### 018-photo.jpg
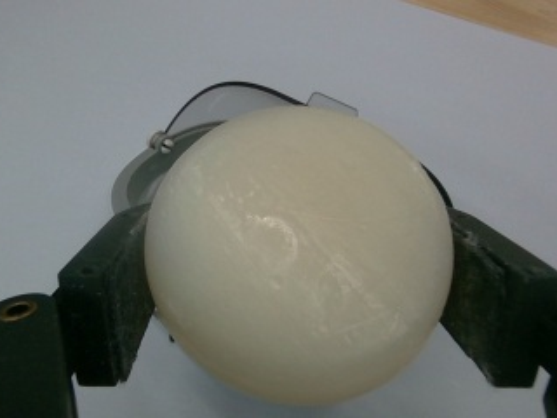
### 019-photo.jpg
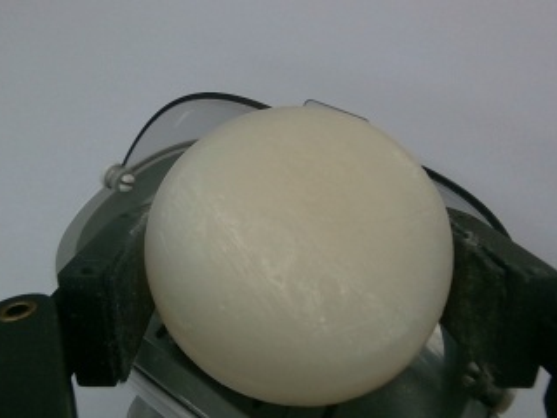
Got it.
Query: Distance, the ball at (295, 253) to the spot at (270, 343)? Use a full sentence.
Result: The ball at (295, 253) and the spot at (270, 343) sit about 16 mm from each other.
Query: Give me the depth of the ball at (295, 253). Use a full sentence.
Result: Along the camera's viewing axis, the ball at (295, 253) is 70 mm out.
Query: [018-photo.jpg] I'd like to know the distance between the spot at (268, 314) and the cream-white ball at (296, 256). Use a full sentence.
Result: The estimated distance from the cream-white ball at (296, 256) to the spot at (268, 314) is 11 mm.
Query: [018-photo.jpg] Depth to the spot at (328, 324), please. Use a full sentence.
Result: From the lens, the spot at (328, 324) is about 67 mm away.
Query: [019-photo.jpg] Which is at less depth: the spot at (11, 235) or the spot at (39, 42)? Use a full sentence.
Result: Between the spot at (11, 235) and the spot at (39, 42), the one that comes first in depth is the spot at (11, 235).
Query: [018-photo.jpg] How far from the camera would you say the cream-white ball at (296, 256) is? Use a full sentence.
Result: The camera sees the cream-white ball at (296, 256) at a depth of 70 mm.
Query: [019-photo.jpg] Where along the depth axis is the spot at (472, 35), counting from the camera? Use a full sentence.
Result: Along the camera's viewing axis, the spot at (472, 35) is 203 mm out.
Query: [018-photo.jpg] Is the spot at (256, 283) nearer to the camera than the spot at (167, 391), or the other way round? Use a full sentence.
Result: Of the spot at (167, 391) and the spot at (256, 283), nearest the camera position is the spot at (256, 283).
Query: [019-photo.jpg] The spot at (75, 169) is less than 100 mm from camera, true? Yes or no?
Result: no
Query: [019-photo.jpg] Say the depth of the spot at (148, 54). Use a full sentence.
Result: Measured from the camera, the spot at (148, 54) is 229 mm away.
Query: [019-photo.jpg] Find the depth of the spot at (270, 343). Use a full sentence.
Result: Seen from the camera, the spot at (270, 343) lies at a depth of 66 mm.
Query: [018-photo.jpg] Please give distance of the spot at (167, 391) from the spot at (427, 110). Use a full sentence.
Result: The direct distance between the spot at (167, 391) and the spot at (427, 110) works out to 202 mm.
